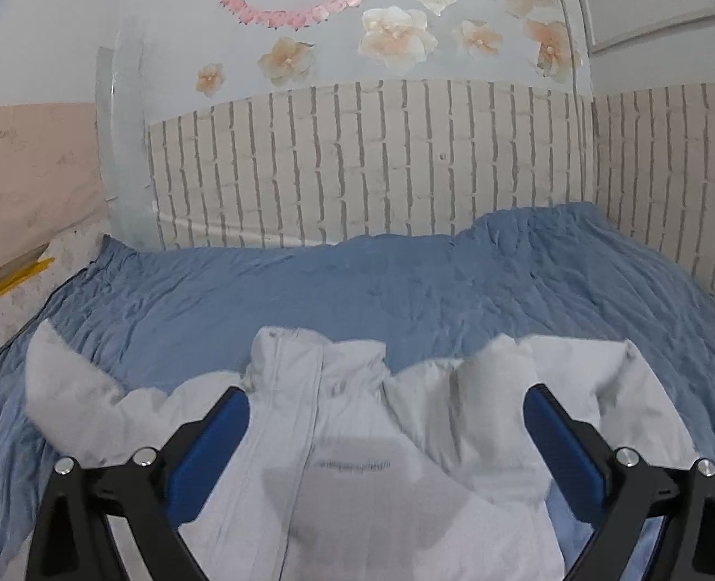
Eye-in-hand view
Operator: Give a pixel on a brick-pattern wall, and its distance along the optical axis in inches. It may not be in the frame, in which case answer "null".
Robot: (384, 160), 44.5 in
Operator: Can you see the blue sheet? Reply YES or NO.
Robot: YES.
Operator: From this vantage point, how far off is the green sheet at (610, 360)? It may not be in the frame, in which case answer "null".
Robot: null
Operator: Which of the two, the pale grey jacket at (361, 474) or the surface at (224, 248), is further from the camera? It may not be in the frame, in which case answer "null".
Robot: The surface at (224, 248).
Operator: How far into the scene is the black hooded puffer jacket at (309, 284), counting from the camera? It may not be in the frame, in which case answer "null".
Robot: null
